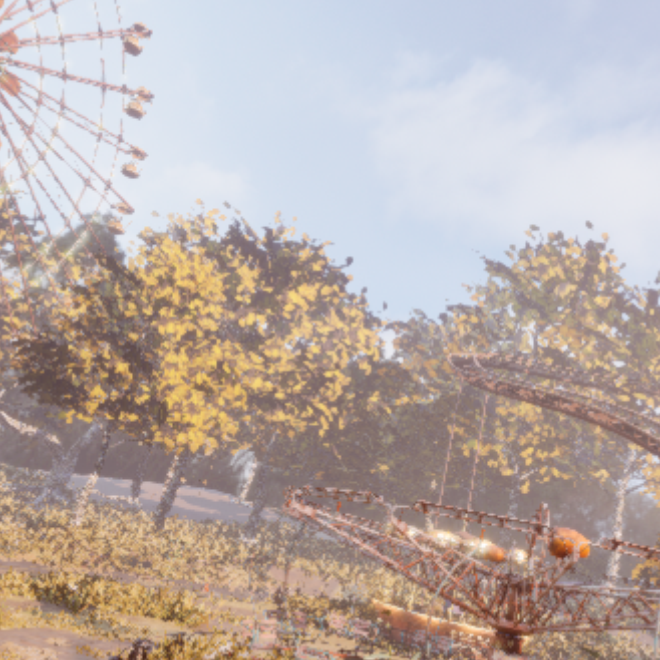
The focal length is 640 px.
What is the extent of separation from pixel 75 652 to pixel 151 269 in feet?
95.9

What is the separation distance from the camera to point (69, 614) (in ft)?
59.4

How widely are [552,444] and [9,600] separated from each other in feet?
183

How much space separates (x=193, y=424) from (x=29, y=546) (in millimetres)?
11742

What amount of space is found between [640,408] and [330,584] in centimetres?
3252

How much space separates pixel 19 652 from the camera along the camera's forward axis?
1261cm

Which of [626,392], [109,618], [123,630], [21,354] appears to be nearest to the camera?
[123,630]

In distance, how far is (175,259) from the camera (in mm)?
40605

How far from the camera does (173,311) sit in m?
41.3

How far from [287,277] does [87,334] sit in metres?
20.6

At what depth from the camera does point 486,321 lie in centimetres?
7724

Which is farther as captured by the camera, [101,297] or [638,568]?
[101,297]

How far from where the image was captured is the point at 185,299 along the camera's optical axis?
40471 millimetres

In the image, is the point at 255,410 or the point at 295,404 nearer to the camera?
the point at 295,404

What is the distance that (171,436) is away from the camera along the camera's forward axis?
42.9 m

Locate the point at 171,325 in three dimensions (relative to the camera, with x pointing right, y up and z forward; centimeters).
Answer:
(-994, 20, 4199)

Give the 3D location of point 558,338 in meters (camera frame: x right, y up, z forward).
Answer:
(27.31, -1.03, 74.10)

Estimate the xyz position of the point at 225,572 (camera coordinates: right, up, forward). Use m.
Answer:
(-7.09, -17.03, 45.41)

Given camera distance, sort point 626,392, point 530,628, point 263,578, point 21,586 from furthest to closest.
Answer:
point 626,392
point 263,578
point 21,586
point 530,628

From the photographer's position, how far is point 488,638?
2812cm

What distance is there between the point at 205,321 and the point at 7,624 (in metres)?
29.7

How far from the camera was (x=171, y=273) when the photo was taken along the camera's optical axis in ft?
133

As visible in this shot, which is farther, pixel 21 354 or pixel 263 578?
pixel 263 578
